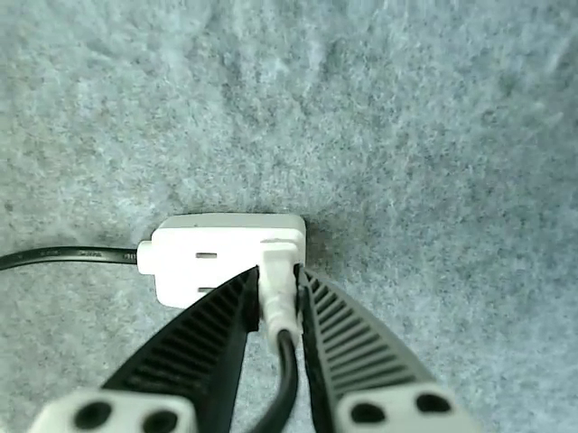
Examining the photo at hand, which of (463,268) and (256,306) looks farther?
(463,268)

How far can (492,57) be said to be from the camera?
0.399 ft

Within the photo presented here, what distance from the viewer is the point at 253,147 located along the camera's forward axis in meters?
0.14

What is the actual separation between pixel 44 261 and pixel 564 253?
18.9cm

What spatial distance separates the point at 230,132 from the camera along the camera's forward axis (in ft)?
0.44

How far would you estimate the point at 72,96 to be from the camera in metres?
0.13

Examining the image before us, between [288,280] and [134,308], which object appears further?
[134,308]

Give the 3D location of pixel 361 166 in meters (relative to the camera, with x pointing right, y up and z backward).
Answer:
(0.025, 0.017, -0.138)

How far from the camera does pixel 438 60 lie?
0.12 meters

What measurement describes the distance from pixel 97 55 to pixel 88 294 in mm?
90

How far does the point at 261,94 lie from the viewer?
0.13 metres

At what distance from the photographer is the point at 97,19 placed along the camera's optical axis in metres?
0.12

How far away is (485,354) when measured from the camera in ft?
0.55

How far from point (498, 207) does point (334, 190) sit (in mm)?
56

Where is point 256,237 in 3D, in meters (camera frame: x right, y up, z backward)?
(-0.012, -0.007, -0.144)

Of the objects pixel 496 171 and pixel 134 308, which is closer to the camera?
pixel 496 171

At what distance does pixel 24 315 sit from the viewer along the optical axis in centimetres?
16.7

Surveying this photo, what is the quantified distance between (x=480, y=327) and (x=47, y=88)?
17.7cm

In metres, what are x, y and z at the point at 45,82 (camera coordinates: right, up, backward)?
(-0.078, 0.043, -0.130)

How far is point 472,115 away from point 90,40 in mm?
120

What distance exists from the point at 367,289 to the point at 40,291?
129mm
